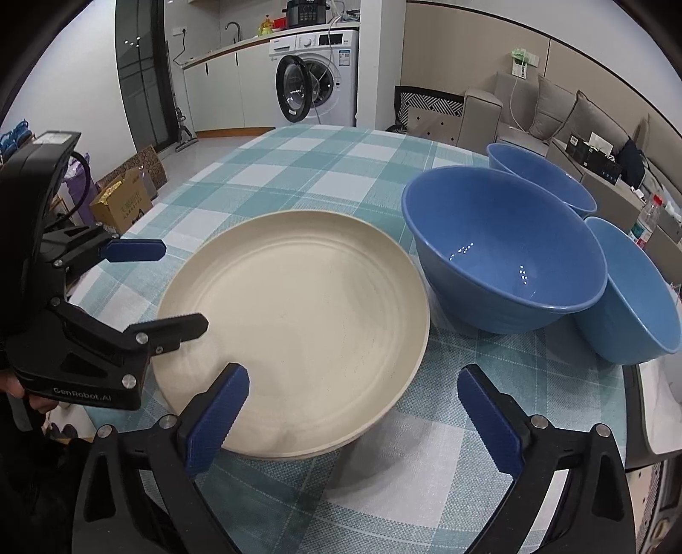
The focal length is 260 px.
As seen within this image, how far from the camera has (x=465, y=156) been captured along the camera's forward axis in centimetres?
45.3

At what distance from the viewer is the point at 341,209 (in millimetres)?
301

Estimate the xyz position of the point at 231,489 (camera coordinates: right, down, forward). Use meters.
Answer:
(-0.080, 0.127, 0.121)

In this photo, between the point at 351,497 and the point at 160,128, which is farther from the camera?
the point at 160,128

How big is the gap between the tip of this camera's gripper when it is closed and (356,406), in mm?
33

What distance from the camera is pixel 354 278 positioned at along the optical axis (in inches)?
8.28

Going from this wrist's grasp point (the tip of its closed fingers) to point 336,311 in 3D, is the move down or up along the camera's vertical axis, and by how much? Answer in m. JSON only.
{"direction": "up", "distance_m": 0.024}

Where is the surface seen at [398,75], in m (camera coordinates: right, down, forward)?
(0.331, -1.617, 1.396)

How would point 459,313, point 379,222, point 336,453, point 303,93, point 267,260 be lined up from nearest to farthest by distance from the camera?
point 336,453
point 459,313
point 267,260
point 379,222
point 303,93

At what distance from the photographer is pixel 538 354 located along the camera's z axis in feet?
0.61

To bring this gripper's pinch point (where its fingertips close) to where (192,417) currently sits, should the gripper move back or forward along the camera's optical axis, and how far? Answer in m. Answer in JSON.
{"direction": "back", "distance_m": 0.063}

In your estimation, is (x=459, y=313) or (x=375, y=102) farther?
(x=375, y=102)

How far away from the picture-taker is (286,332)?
18.5 cm

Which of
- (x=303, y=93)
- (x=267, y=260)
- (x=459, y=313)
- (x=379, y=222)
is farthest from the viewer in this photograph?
(x=303, y=93)

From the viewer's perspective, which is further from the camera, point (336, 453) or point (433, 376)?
point (433, 376)

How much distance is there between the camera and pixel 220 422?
0.08 m

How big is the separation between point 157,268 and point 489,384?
32.4 centimetres

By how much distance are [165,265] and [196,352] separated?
0.490ft

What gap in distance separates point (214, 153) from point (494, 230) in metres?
2.19

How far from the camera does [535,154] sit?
0.29 meters

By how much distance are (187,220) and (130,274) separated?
10.9 cm

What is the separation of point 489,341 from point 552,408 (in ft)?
0.28

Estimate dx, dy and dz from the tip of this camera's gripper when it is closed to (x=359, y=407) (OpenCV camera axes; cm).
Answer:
(0.2, 2.9, 1.3)

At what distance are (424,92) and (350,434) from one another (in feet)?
7.07

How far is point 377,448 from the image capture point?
14.6 centimetres

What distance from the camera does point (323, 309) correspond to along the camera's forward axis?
0.20m

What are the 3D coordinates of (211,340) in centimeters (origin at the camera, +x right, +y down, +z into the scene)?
(-10.7, 3.4, 17.5)
